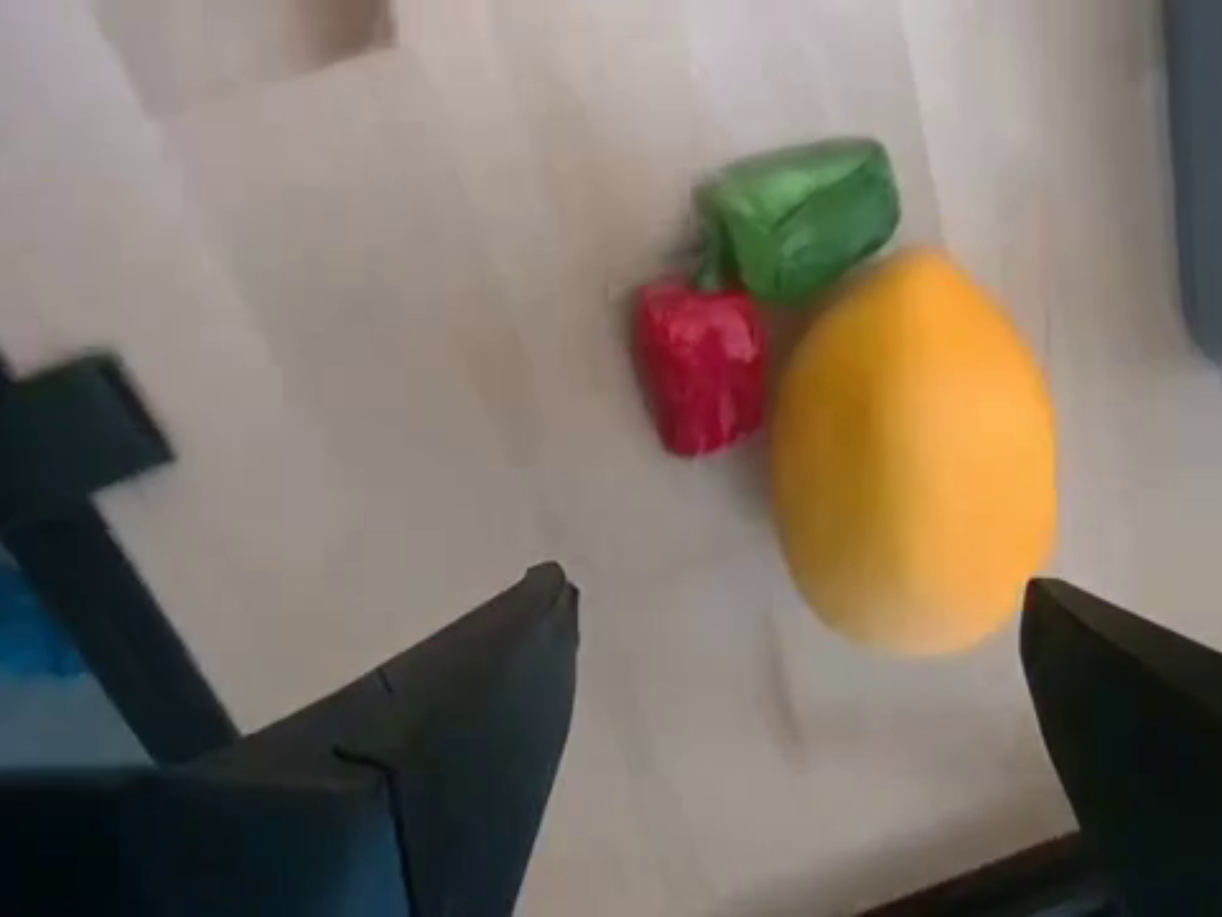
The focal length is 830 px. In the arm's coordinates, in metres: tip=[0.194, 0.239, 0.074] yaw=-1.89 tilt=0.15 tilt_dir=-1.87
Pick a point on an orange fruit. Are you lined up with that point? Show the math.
Orange fruit: at (917, 457)
Spot straight below the gripper: (769, 499)
Gap right in the image ≈ 0.022 m
Gap up in the image ≈ 0.011 m
Image right, in the arm's axes = (cos(yaw), sin(yaw)) = (cos(-1.89), sin(-1.89)) = (-0.314, -0.949)
Image up, in the arm's axes = (-sin(yaw), cos(yaw)) = (0.949, -0.314)
Move = gap right × image right + gap up × image up = 0.022 × (-0.314, -0.949) + 0.011 × (0.949, -0.314) = (0.004, -0.024) m
New position = tip + move = (0.194, 0.239) + (0.004, -0.024) = (0.198, 0.215) m
Distance to move = √(0.004² + (-0.024)²) = 0.024 m
Lined up (within 0.02 m)? 0.024 ≥ 0.02, so no
